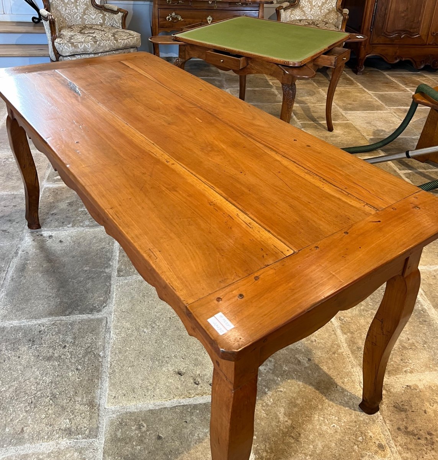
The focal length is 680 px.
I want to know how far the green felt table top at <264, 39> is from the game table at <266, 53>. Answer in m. 0.28 meters
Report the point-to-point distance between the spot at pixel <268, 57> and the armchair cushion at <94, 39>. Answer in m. 1.45 meters
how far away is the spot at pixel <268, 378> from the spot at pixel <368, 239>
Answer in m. 0.71 meters
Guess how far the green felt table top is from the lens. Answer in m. 3.56 meters
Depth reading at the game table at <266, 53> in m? 3.32 meters
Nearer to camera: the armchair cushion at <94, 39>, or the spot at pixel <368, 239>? The spot at pixel <368, 239>
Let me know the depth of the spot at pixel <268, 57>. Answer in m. 3.26 meters
